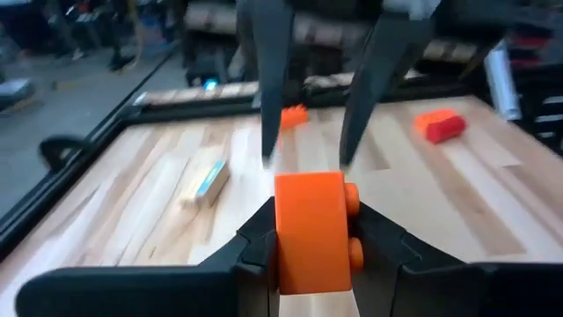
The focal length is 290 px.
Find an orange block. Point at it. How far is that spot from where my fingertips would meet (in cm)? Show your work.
Where the fingertips would meet: at (310, 211), depth ≈ 11.0 cm
Orange block: at (311, 202), depth ≈ 7.6 cm
Ahead = object depth − fingertip depth = 7.6 − 11.0 = -3.4 cm
Right of the fingertips ≈ -0.3 cm
Down from the fingertips ≈ -0.8 cm
Straight-line distance = √(ahead² + right² + down²) = √((-3.4)² + (-0.3)² + (-0.8)²) = 3.5 cm
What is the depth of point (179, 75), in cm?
358.6
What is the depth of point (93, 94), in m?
3.311
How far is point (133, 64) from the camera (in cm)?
412.0
